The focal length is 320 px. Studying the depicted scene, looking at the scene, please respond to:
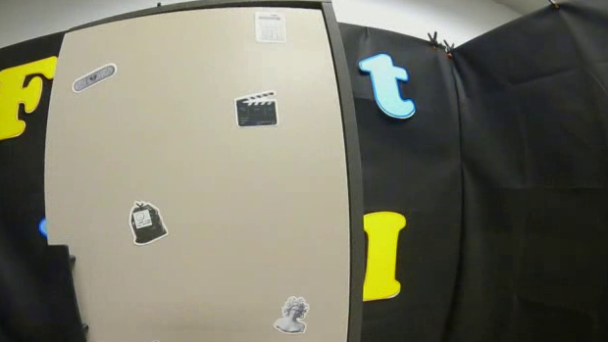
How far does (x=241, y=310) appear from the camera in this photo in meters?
0.295

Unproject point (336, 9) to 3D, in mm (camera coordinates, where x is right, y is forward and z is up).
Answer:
(146, 1063, 702)

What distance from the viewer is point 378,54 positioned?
3.428 ft

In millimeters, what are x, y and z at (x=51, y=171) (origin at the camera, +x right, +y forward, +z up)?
(-271, 274, 13)

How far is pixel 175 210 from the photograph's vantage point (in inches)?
11.66

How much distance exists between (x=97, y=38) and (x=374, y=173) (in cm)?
81.4

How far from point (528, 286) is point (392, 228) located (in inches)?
19.32

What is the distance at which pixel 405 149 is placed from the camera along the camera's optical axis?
100.2cm

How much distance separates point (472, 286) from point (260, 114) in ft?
3.254

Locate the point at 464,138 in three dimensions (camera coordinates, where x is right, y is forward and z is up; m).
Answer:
(0.584, 1.072, 0.158)

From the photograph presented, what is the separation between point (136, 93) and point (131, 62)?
5.0cm

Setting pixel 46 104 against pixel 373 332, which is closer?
pixel 46 104

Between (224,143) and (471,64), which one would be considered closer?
(224,143)

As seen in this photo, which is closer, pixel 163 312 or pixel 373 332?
pixel 163 312

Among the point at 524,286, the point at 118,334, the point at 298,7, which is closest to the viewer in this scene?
the point at 118,334

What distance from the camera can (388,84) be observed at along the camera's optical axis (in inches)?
40.15

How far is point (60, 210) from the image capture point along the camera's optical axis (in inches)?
10.63

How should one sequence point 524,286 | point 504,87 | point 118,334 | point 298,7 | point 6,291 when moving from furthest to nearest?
point 504,87 > point 524,286 > point 6,291 > point 298,7 > point 118,334

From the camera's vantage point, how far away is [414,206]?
0.974 m

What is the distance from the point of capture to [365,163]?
0.952 metres

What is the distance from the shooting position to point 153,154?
30.0cm

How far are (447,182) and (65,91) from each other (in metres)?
1.071

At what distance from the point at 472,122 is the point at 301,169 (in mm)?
970
